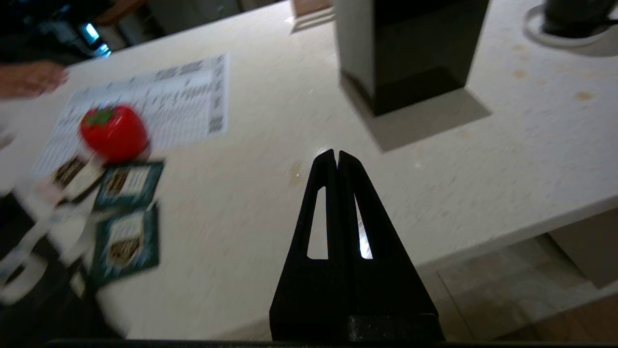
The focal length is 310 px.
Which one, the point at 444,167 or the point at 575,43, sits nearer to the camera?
the point at 444,167

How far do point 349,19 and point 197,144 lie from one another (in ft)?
0.817

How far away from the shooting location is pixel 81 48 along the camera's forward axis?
954mm

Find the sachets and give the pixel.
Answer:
(126,241)

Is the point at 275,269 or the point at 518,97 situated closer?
the point at 275,269

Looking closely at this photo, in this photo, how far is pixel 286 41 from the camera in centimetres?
56.5

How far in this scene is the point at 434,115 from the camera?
15.79 inches

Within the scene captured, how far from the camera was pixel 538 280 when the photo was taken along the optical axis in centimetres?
106.8

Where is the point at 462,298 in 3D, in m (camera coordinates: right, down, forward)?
(0.518, 0.405, 1.072)

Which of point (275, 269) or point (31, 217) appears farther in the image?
point (31, 217)

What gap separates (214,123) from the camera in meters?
0.450

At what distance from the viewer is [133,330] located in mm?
274

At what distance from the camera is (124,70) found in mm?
600

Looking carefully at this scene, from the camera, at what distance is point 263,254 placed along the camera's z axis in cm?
30.8

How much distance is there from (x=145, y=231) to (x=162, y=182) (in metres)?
0.075

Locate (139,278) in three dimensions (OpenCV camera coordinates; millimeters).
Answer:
(-167, 96, 305)

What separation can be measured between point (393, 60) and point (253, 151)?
7.78 inches

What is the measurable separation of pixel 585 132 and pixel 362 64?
0.846 ft
